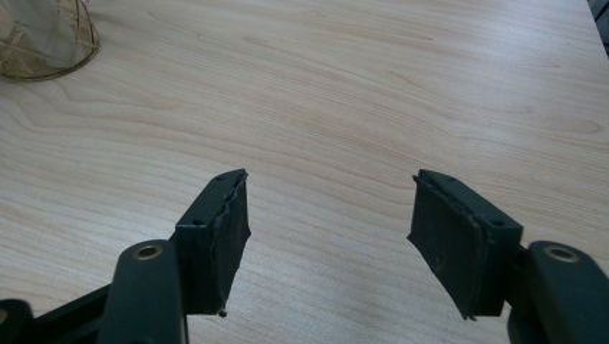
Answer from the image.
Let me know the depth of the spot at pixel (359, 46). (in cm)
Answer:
24.3 centimetres
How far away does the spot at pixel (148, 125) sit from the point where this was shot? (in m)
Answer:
0.188 metres
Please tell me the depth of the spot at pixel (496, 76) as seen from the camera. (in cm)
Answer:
22.7 centimetres
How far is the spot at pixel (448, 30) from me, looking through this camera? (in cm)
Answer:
26.1 centimetres
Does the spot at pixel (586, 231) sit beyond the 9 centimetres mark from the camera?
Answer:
Yes
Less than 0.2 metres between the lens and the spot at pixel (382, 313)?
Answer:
Yes
